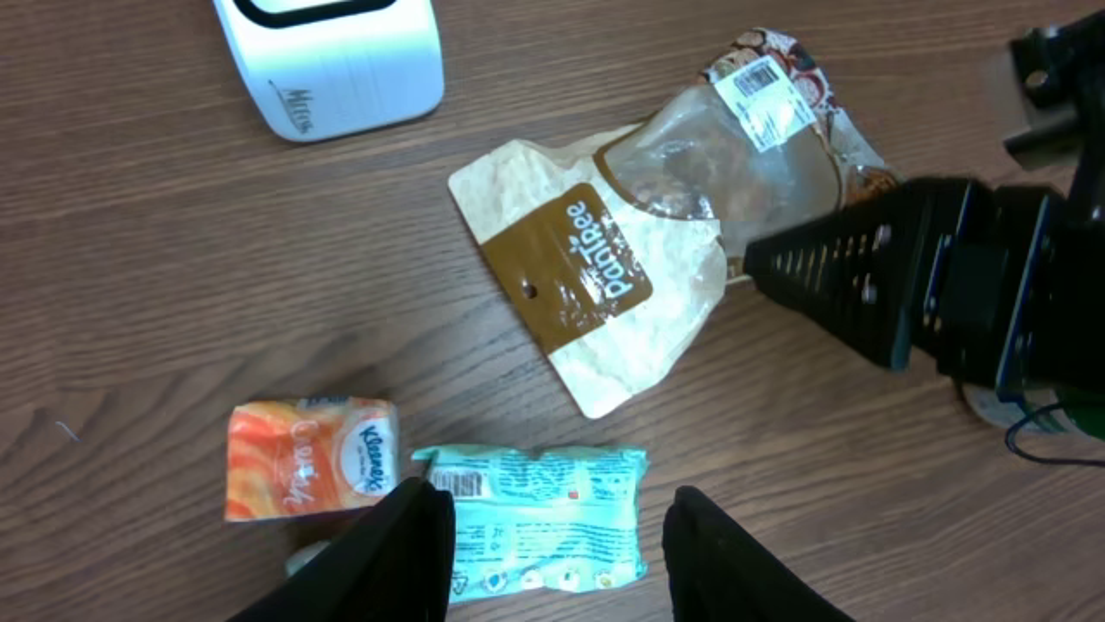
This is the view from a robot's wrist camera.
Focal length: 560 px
Input: Is the printed barcode label seen at (769, 106)'s width under 50mm? (yes/no)
Output: Yes.
